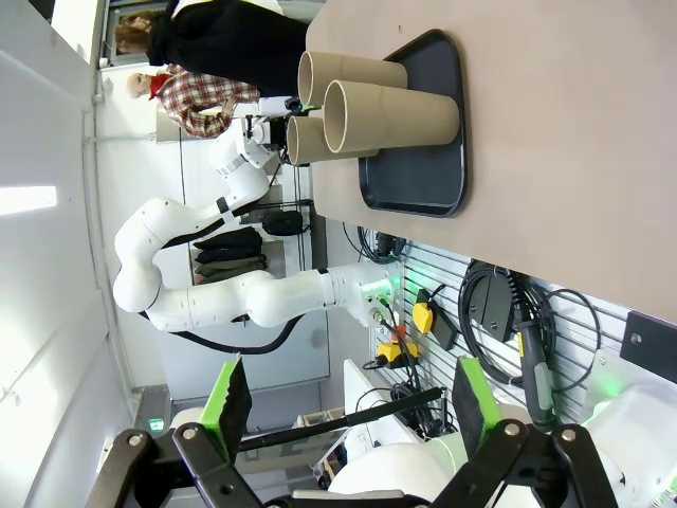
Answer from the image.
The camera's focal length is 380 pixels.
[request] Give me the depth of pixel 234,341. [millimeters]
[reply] Roughly 4012 mm.
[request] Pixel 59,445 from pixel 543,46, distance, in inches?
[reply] They're about 125.5 in apart.
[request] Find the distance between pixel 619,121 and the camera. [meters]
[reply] Roughly 0.241 m.
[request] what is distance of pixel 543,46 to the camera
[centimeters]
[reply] About 29.7 cm.
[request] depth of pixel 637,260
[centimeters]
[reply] It's roughly 24.6 cm from the lens.
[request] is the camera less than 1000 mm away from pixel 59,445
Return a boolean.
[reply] False
